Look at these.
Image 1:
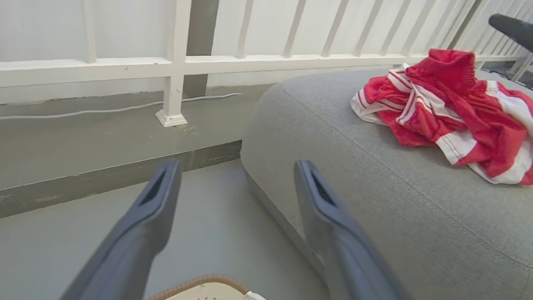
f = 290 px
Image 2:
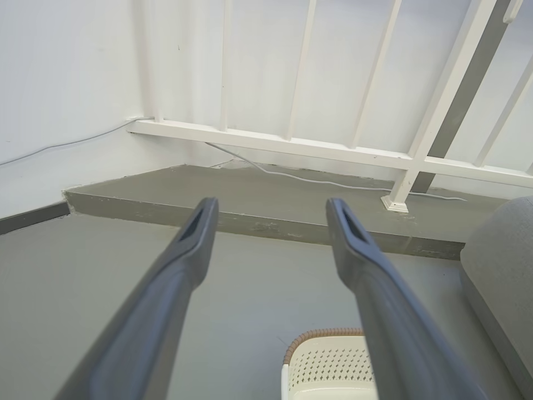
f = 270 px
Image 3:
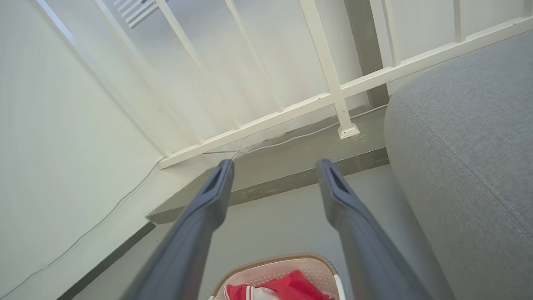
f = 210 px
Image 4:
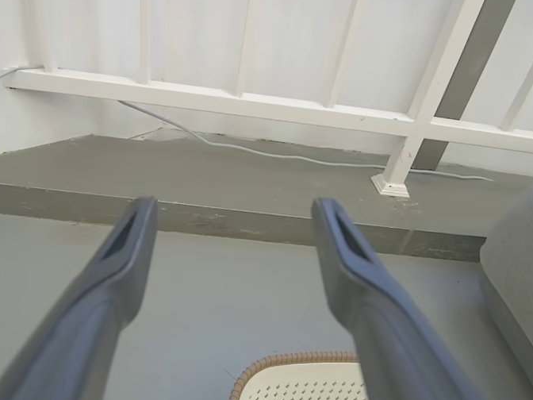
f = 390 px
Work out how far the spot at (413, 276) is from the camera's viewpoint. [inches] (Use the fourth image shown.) 32.6 inches.
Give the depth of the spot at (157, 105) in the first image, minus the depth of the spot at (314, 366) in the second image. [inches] 14.7 inches.
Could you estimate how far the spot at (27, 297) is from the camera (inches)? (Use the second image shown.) 22.0 inches.
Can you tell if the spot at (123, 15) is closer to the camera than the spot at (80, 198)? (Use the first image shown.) No.
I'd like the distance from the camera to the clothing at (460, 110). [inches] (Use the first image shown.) 17.8 inches.
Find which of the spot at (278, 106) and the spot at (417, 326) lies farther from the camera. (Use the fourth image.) The spot at (278, 106).
